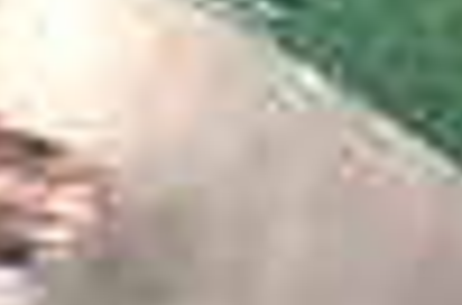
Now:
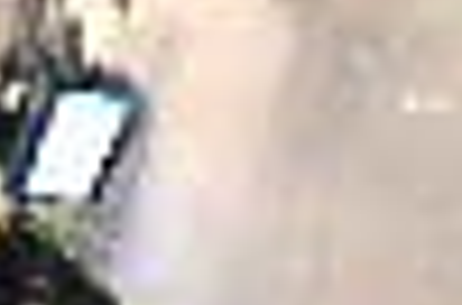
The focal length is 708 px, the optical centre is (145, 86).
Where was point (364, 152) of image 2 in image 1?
out of view
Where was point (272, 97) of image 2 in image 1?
out of view
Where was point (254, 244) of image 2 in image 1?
out of view
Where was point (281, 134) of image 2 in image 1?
out of view
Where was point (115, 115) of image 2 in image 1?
out of view
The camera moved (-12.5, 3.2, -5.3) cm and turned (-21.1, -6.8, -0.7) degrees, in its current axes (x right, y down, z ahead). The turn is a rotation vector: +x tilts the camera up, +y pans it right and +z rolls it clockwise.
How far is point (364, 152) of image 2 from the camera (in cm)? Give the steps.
In image 1: out of view, so can't triangulate
Depth by eye ≈ 43.2 cm
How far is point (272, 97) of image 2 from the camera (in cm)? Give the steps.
In image 1: out of view, so can't triangulate
Depth by eye ≈ 52.5 cm
